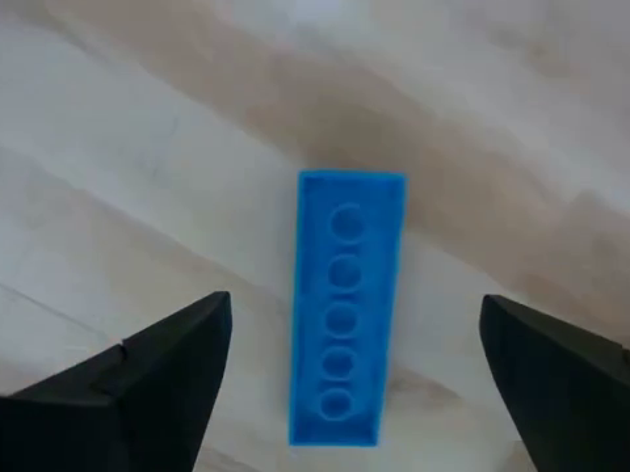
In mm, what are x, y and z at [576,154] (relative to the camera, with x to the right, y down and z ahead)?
(88, -28, 142)

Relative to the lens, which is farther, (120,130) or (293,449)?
(293,449)

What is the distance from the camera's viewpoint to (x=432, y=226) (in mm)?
147

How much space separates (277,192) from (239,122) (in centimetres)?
2.5

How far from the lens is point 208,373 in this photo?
0.296ft

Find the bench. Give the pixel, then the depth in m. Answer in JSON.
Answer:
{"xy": [54, 197], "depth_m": 0.139}

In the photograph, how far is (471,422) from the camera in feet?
0.55

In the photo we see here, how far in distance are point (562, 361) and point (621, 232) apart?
10.2 cm

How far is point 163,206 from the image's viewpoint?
141mm

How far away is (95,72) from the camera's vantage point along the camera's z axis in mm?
130

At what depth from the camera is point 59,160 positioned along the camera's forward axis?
0.447 ft

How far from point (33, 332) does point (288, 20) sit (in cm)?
13.7

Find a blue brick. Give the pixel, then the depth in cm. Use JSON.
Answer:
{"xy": [345, 308], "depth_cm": 14.0}

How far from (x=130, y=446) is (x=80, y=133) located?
0.352 ft

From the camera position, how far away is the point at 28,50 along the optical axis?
12.8 cm

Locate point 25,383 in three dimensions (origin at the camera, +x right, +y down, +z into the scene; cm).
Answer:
(-10.6, 5.4, 15.5)

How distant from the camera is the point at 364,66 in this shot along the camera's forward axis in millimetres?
133

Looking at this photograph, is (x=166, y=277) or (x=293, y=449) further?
(x=293, y=449)
